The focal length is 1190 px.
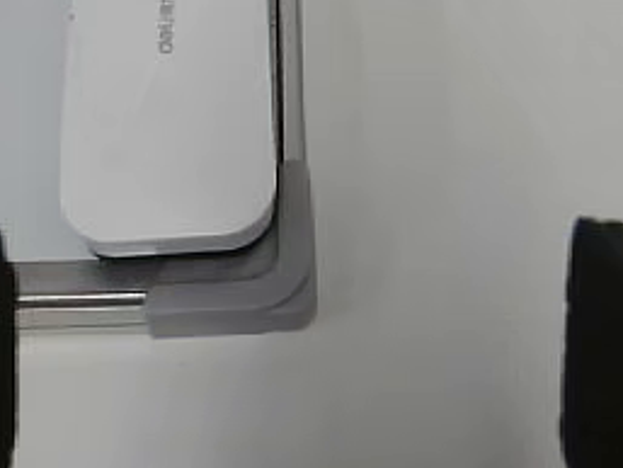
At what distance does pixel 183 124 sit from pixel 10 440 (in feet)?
0.796

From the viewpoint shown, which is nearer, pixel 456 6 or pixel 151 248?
pixel 151 248

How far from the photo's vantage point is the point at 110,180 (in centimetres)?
35.1

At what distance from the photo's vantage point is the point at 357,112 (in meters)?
0.402

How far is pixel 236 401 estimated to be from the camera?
357 mm

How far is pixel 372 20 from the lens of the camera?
0.421m

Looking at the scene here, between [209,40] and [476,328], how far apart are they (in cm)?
12.2

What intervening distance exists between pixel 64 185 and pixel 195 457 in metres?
0.086

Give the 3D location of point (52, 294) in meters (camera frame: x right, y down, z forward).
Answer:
(-0.076, 0.017, 0.356)

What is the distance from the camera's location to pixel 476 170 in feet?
1.288

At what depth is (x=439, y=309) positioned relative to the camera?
1.215ft

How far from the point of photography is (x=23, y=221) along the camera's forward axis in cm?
37.3

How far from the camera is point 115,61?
0.374 meters

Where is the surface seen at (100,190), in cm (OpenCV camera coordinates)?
(-6.2, -1.3, 34.8)

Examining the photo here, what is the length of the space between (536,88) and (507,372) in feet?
0.338

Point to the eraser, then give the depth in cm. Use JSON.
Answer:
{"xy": [168, 64], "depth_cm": 37.3}
